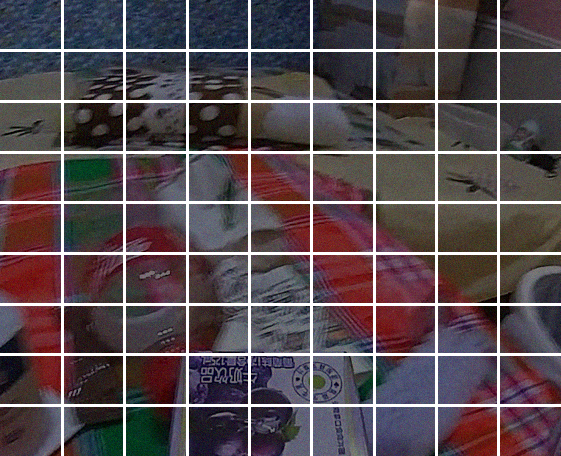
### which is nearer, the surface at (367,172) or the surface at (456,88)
The surface at (367,172) is nearer the lens.

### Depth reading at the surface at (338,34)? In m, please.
Its depth is about 1.43 metres.

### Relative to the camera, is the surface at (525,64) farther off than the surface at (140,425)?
yes

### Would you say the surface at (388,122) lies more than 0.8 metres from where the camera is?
yes

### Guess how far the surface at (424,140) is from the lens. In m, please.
That's 1.13 metres.

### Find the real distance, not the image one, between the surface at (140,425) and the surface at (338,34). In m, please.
About 1.44 metres.

